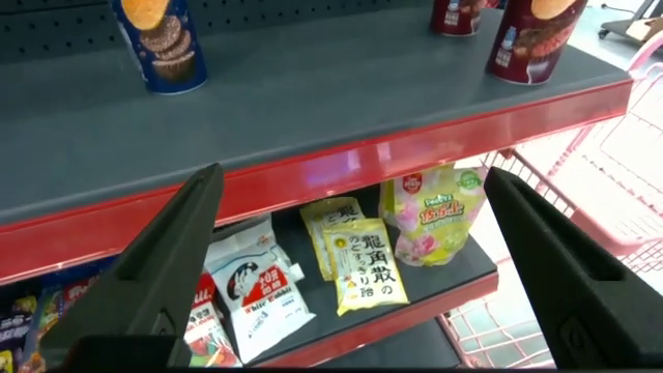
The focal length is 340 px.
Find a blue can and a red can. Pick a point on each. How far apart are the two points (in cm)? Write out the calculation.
Blue can: at (157, 29), depth ≈ 30.7 cm
Red can: at (537, 25), depth ≈ 31.9 cm
Difference across the image ≈ 35.3 cm
Depth difference = 31.9 − 30.7 = 1.2 cm
Total distance = √(difference across the image² + depth difference²) = √(35.3² + 1.2²) = 35.3 cm
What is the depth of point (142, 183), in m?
0.25
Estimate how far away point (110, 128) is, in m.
0.31
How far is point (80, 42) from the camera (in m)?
0.42
